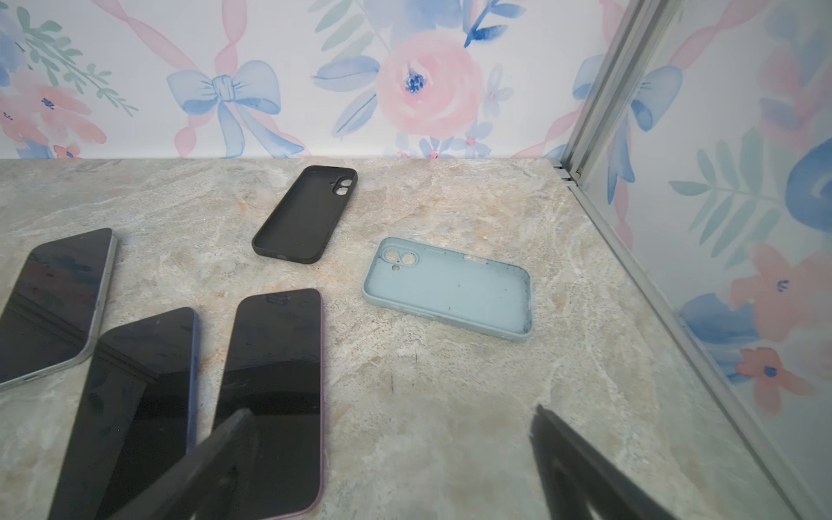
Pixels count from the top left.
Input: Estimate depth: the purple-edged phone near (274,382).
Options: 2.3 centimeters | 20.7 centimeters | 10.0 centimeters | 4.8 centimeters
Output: 20.7 centimeters
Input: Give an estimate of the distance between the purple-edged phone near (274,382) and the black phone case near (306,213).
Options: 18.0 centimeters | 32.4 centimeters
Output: 18.0 centimeters
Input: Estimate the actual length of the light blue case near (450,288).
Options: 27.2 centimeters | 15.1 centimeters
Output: 15.1 centimeters
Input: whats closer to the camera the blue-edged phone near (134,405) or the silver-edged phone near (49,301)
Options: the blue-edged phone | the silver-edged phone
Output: the blue-edged phone
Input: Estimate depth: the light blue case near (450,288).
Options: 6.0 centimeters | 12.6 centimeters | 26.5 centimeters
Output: 26.5 centimeters
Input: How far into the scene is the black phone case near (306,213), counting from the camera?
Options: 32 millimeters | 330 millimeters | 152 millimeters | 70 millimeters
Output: 330 millimeters
